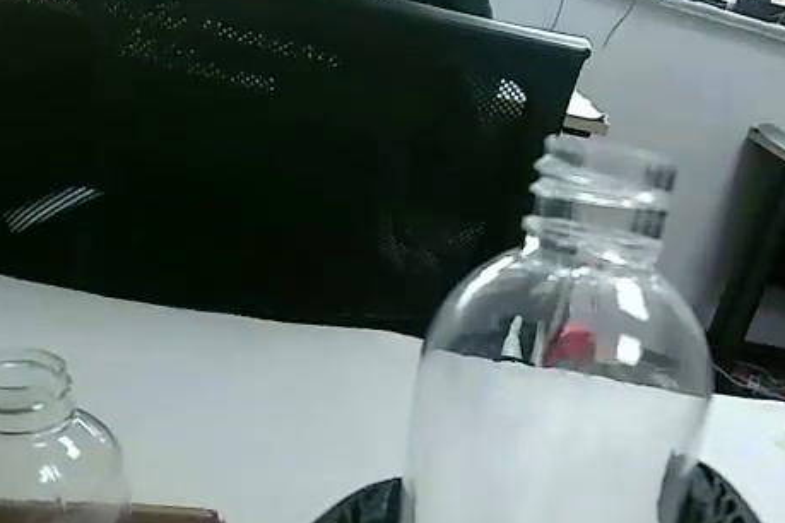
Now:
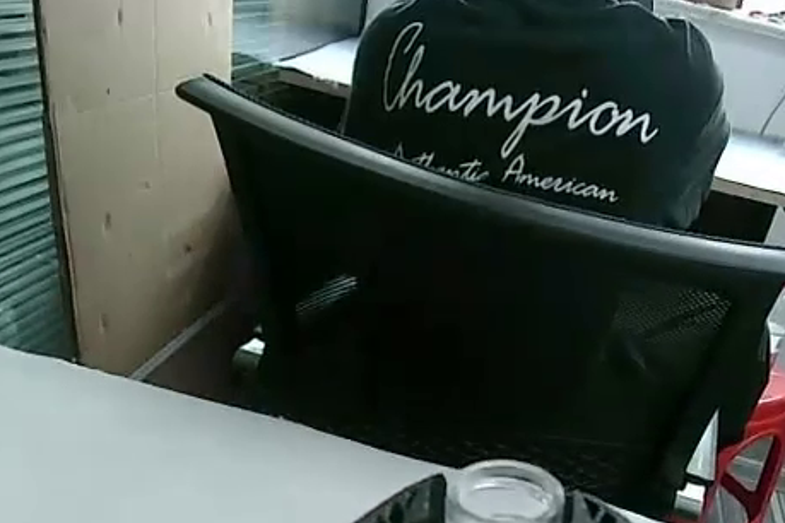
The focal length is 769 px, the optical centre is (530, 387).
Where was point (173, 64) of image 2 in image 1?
out of view
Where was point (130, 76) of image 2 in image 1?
out of view
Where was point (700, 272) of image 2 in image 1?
[488, 55]
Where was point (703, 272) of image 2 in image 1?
[491, 55]
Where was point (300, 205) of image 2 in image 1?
out of view
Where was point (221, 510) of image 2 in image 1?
out of view
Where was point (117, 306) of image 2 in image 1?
out of view
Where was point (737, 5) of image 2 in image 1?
out of view
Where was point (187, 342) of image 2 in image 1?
out of view
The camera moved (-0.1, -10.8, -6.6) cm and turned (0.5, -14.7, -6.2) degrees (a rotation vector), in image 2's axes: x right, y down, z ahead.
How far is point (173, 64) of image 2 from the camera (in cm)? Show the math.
Same point in image 1: out of view, so can't triangulate
Depth by eye ≈ 115.5 cm
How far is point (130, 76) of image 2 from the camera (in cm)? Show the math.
Same point in image 1: out of view, so can't triangulate
Depth by eye ≈ 107.5 cm
